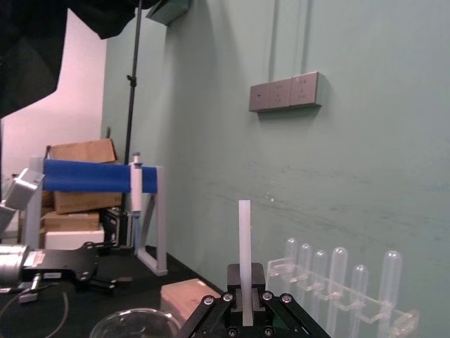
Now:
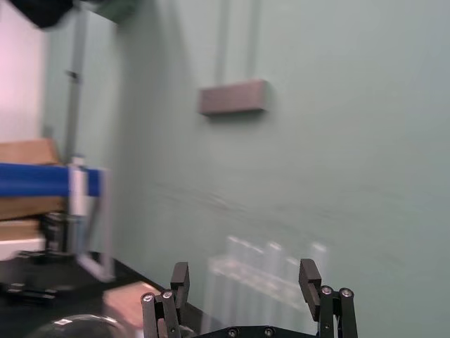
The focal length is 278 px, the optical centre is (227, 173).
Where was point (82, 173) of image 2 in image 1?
[140, 171]
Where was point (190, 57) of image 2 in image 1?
[240, 54]
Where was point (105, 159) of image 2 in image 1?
[159, 157]
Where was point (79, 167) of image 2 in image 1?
[138, 165]
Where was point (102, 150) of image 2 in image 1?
[155, 149]
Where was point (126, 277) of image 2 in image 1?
[177, 271]
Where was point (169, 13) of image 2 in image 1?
[219, 12]
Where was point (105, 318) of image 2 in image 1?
[162, 312]
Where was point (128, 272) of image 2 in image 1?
[180, 266]
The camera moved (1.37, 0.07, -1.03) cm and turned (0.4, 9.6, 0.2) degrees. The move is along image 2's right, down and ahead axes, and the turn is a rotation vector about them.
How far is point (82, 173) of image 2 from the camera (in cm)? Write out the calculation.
Match in image 1: (140, 171)
Lens distortion: small
With the camera's turn undone = (140, 171) rotated by (-0.4, -9.6, -0.2) degrees = (85, 173)
Shift in x = 85 - 82 = 3 px, too small to triangulate
Depth: about 63.7 cm
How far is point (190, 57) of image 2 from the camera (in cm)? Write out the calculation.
Match in image 1: (240, 54)
Lens distortion: small
With the camera's turn undone = (240, 54) rotated by (-0.4, -9.6, -0.2) degrees = (193, 56)
Shift in x = 193 - 190 = 3 px, too small to triangulate
Depth: about 105.6 cm
